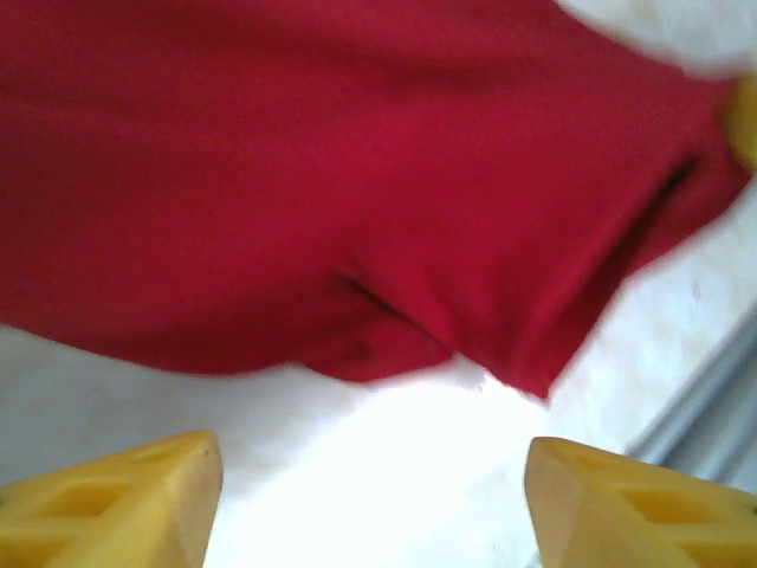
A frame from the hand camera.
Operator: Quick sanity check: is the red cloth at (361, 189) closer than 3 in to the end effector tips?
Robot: nope
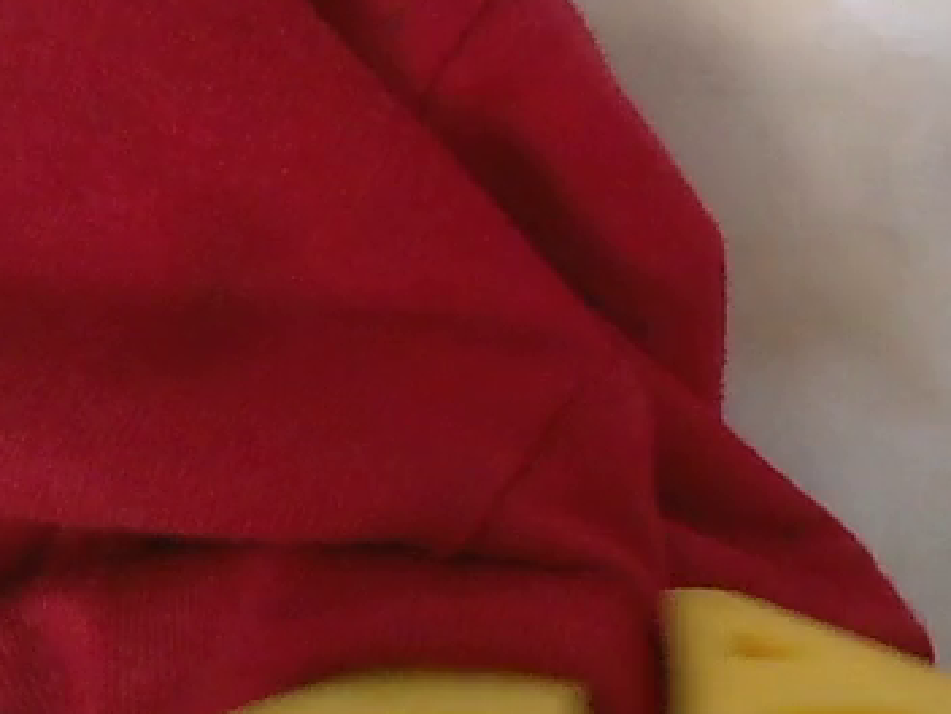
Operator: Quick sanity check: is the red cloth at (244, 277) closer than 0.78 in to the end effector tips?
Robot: nope
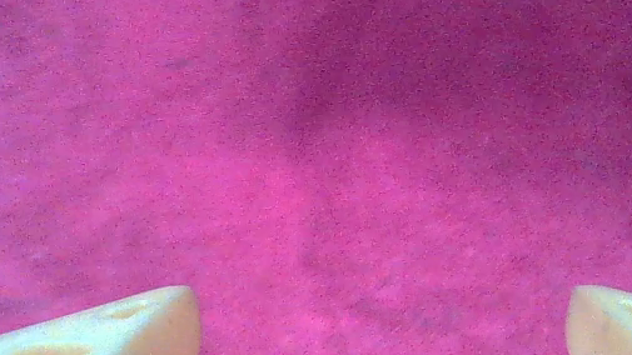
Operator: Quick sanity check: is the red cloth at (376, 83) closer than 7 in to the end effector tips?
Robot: yep
